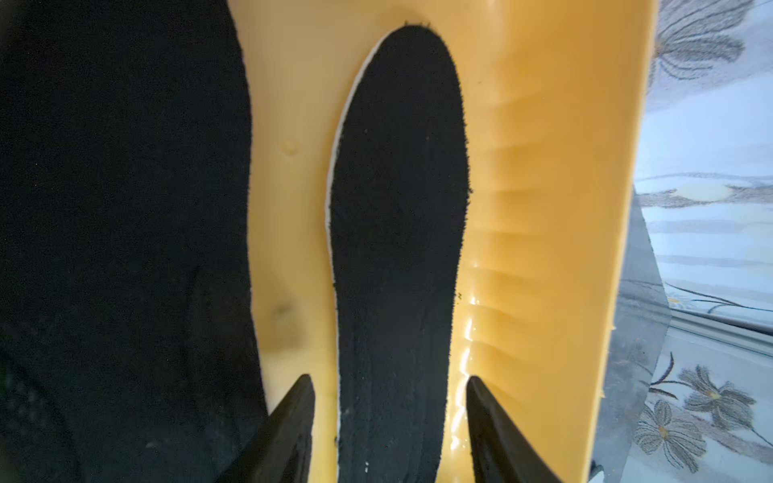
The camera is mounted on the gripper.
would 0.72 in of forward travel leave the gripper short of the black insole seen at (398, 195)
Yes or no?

yes

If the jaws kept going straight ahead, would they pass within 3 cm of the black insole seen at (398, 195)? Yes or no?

no

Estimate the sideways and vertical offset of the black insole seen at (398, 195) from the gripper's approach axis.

right 0.1 in; up 2.1 in

